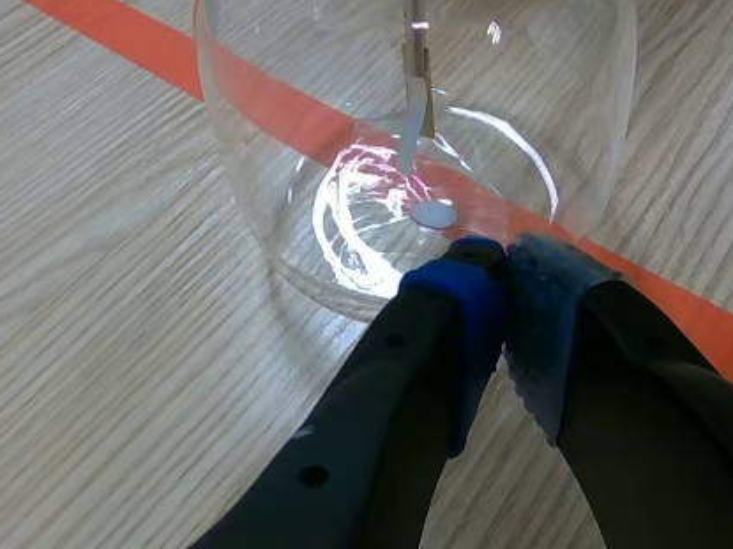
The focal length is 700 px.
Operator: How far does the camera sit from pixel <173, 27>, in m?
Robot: Roughly 0.252 meters.
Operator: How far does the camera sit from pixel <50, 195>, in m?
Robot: Roughly 0.213 meters.
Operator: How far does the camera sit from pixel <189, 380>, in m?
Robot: Roughly 0.174 meters.
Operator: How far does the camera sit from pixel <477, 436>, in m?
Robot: Roughly 0.156 meters.
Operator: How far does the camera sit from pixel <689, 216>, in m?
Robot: Roughly 0.181 meters.
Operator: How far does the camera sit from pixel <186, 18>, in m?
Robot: Roughly 0.254 meters.
